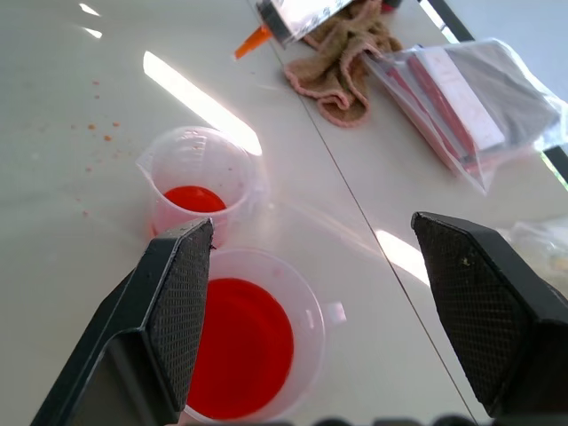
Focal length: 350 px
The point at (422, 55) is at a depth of 47 cm.
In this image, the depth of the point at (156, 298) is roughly 6 cm.
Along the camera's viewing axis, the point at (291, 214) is 36 cm out.
